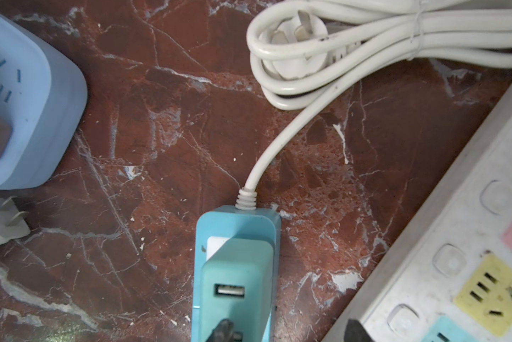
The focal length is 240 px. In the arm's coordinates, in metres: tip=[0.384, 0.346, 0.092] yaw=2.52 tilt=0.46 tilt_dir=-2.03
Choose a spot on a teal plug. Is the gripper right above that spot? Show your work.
Teal plug: at (237, 274)
Where the gripper would land: (292, 266)
Gap right in the image: about -0.019 m
Gap up in the image: about 0.020 m (as if seen from straight overhead; perspective puts the point's pixel below the landing spot)
Image right, in the arm's axes = (cos(yaw), sin(yaw)) = (cos(2.52), sin(2.52)) = (-0.813, 0.582)
Image up, in the arm's axes = (-sin(yaw), cos(yaw)) = (-0.582, -0.813)
Move = gap right * image right + gap up * image up = -0.019 * (-0.813, 0.582) + 0.020 * (-0.582, -0.813) = (0.004, -0.027) m
Goal = tip + move = (0.384, 0.346) + (0.004, -0.027) = (0.388, 0.319) m
Distance to move = sqrt(0.004^2 + (-0.027)^2) = 0.027 m
Lined up (within 0.02 m)? 0.027 >= 0.02, so no
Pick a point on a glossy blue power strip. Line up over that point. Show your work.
Glossy blue power strip: at (225, 222)
Where the gripper would land: (292, 266)
Gap right in the image: about -0.039 m
Gap up in the image: about 0.034 m
Image right, in the arm's axes = (cos(yaw), sin(yaw)) = (cos(2.52), sin(2.52)) = (-0.813, 0.582)
Image up, in the arm's axes = (-sin(yaw), cos(yaw)) = (-0.582, -0.813)
Move = gap right * image right + gap up * image up = -0.039 * (-0.813, 0.582) + 0.034 * (-0.582, -0.813) = (0.012, -0.050) m
Goal = tip + move = (0.384, 0.346) + (0.012, -0.050) = (0.396, 0.296) m
Distance to move = sqrt(0.012^2 + (-0.050)^2) = 0.051 m
Already lined up (within 0.02 m)? 0.051 >= 0.02, so no
